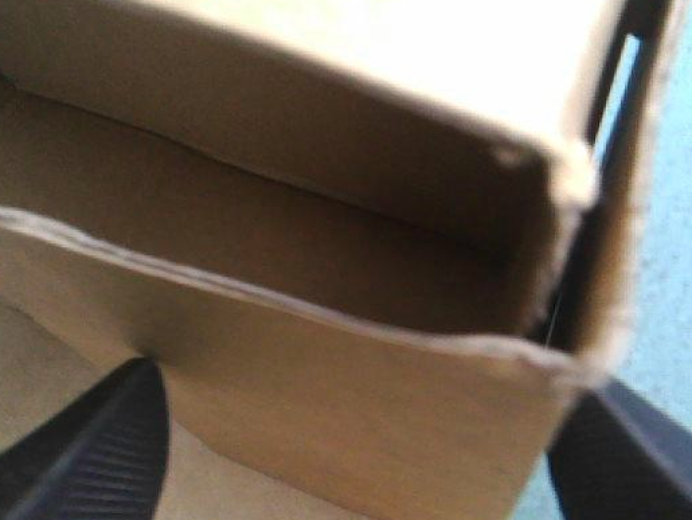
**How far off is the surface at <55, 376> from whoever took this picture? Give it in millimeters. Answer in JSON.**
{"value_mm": 263}

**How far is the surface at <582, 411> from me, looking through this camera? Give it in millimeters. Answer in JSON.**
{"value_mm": 106}

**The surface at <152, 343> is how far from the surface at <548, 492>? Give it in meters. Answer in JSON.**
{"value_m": 0.165}

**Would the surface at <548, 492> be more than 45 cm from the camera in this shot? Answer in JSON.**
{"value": false}

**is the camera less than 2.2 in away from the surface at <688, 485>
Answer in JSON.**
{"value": false}

